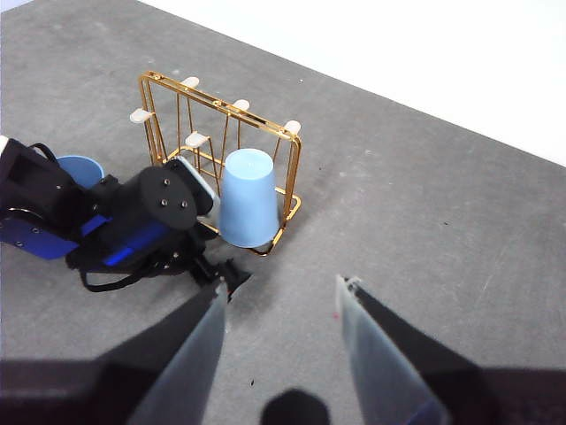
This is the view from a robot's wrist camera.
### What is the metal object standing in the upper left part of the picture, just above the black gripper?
It is a gold wire rack with white tips.

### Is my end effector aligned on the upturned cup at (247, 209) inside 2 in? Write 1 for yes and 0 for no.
0

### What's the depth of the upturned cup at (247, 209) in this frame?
18.5 in

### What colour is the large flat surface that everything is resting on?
The surface is dark grey.

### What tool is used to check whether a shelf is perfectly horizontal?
A spirit level

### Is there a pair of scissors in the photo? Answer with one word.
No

